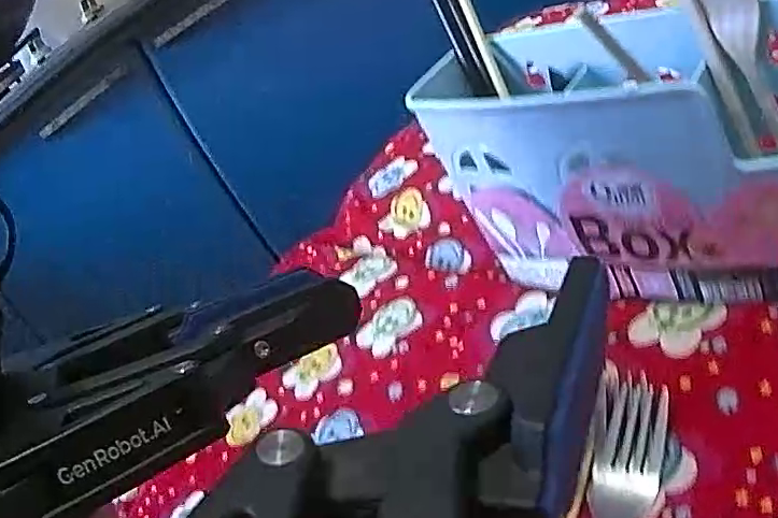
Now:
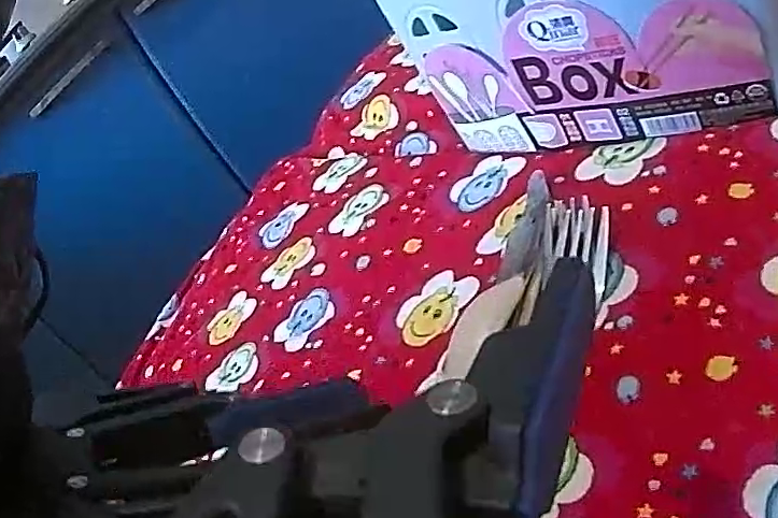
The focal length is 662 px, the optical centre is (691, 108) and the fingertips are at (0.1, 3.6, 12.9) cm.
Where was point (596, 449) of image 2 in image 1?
out of view
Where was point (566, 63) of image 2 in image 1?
[628, 226]
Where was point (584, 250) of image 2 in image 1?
[641, 433]
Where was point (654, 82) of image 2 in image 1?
[721, 253]
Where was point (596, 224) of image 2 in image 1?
[655, 404]
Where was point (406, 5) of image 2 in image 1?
[454, 138]
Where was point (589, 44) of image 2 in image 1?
[656, 213]
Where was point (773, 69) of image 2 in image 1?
out of view
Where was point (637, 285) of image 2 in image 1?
[696, 476]
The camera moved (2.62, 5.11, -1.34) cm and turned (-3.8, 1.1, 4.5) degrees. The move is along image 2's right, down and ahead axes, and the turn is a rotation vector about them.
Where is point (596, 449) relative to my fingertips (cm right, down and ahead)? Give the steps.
Match in image 1: out of view, so can't triangulate
Estimated depth ≈ 17.7 cm
Right of the camera ≈ -2.8 cm
Down from the camera ≈ 10.2 cm
Offset = (right, down, depth) - fingertips = (-2.8, 10.2, 17.7) - (0.1, 3.6, 12.9) = (-2.9, 6.6, 4.8) cm
Between the fingers? no
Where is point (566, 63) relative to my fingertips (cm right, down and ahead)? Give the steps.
Match in image 1: (628, 226)
Lens distortion: small
With the camera's turn undone = (628, 226) rotated by (3.8, -1.1, -4.5) degrees = (624, 186)
Shift in y = 186 - 63 = 123 px
Pixels from centre = 186 - 108 = 78 px
Depth = (focal length · move down - pixels from centre · move ahead) / shift = (662 · 5.11 - 78 · (-1.34)) / 123 = (3382.82 - (-104.52)) / 123 = 3487.34 / 123 = 28.4 cm
Right of the camera = (x - centre x) · depth / focal length = (566 - 691) · 28.4 / 662 = -5.4 cm
Down from the camera = (y - centre y) · depth / focal length = (63 - 108) · 28.4 / 662 = -1.9 cm
Offset = (right, down, depth) - fingertips = (-5.4, -1.9, 28.4) - (0.1, 3.6, 12.9) = (-5.5, -5.5, 15.5) cm
Between the fingers? no
